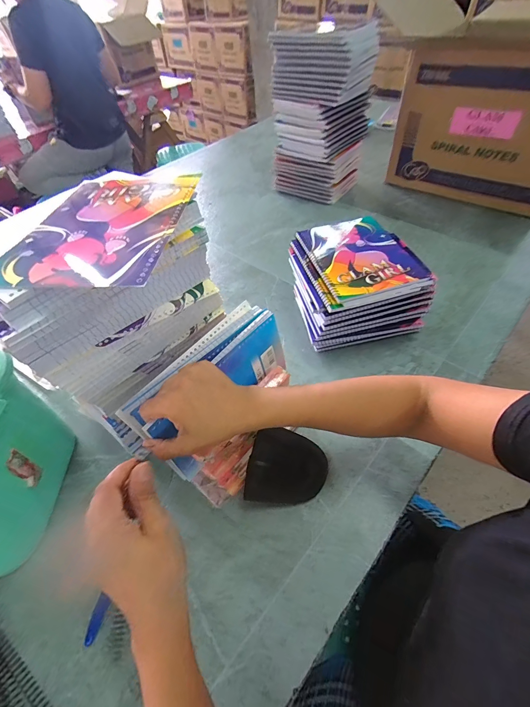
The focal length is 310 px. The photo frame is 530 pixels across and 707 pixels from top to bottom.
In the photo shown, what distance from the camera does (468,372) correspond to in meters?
0.51

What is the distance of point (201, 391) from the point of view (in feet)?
0.97

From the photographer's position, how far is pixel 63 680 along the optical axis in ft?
1.07

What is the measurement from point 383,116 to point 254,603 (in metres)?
1.64

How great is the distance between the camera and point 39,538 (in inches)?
15.83

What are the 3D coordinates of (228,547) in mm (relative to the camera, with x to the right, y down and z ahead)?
(-46, 243, 388)

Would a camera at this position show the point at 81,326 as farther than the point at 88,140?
No

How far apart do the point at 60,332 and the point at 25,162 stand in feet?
6.96

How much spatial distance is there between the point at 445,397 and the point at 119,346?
1.134 feet

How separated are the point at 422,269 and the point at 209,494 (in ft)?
1.51

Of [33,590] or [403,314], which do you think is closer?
[33,590]

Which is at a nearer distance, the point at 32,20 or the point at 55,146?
the point at 32,20

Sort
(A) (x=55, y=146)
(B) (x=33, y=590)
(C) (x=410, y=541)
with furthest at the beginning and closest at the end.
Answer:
(A) (x=55, y=146) → (C) (x=410, y=541) → (B) (x=33, y=590)

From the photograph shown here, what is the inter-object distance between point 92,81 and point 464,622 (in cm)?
224.8

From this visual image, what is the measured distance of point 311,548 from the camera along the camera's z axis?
0.38 metres

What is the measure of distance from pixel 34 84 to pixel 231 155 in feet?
3.61

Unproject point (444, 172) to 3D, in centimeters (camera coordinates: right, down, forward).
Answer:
(48.7, -49.2, 84.1)

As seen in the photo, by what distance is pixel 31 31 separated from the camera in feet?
4.36

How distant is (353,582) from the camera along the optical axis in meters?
0.36

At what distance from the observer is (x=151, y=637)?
0.22m

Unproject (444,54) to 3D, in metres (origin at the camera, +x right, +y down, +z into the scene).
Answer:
(0.391, -0.650, 0.675)

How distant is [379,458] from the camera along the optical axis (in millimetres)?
446

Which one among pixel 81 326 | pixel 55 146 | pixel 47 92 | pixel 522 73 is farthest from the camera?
pixel 55 146
